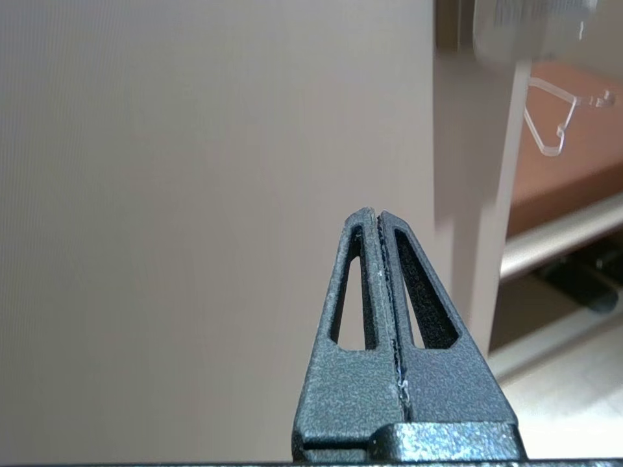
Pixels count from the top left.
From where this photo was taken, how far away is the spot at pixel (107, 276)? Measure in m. 0.300
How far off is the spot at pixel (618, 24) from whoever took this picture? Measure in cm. 87.2
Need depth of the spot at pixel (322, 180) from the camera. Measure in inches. 12.9
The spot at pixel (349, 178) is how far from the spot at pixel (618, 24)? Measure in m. 0.925
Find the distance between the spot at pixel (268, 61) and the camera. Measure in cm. 26.5
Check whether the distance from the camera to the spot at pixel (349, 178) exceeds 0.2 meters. Yes.
